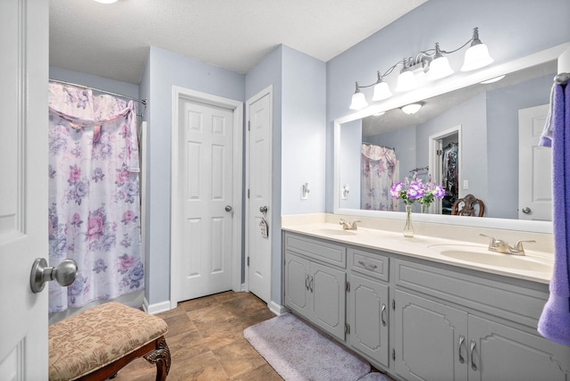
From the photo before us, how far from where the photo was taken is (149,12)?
6.31ft

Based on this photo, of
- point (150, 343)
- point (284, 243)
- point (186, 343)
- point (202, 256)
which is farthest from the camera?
point (202, 256)

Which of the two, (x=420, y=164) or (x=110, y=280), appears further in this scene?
(x=110, y=280)

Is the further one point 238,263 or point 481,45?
point 238,263

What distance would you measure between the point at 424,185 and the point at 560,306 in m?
1.07

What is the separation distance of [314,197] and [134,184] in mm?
1760

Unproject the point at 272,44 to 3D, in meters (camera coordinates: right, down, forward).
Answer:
(-0.12, -1.34, 2.32)

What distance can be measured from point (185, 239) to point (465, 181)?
2.45m

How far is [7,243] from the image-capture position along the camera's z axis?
45 cm

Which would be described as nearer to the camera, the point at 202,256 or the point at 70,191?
the point at 70,191

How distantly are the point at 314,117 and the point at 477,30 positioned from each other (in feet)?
4.45

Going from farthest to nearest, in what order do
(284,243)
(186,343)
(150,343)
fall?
(284,243) > (186,343) > (150,343)

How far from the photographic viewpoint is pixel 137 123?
278cm

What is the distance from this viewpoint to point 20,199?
502 millimetres

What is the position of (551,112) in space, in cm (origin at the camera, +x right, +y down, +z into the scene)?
(97, -28, 92)

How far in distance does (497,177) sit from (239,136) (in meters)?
2.26

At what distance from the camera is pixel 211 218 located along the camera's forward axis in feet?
9.01

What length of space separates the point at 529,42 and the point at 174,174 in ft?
8.76

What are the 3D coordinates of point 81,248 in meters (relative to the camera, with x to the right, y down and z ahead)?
(-1.73, 0.50, 2.17)

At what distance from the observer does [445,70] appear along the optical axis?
1650mm

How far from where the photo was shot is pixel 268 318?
7.27ft

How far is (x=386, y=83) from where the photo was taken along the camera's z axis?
80.0 inches

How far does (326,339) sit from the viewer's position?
190cm
